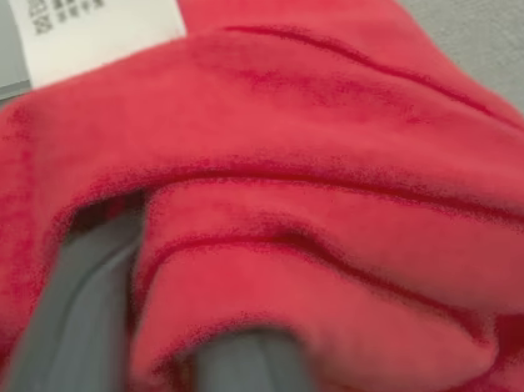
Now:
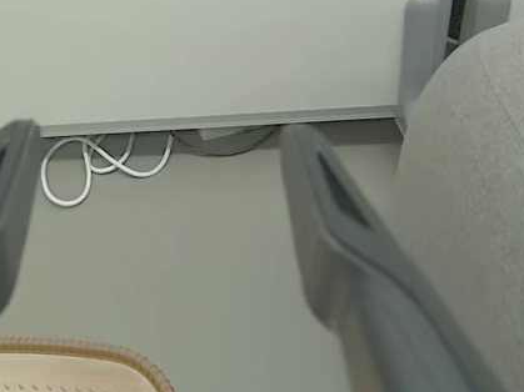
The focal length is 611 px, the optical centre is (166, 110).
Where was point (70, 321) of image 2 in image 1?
out of view
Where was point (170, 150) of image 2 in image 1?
out of view
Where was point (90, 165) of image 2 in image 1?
out of view
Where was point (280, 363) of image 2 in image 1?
hidden
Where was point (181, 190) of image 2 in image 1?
out of view
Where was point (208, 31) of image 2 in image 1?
out of view
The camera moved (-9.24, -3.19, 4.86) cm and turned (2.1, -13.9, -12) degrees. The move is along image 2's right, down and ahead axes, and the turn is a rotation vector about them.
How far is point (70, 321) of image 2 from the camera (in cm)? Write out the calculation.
Match in image 1: out of view, so can't triangulate
Depth ~ 69.9 cm
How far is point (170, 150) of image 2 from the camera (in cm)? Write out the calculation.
Match in image 1: out of view, so can't triangulate
Depth ~ 93.4 cm
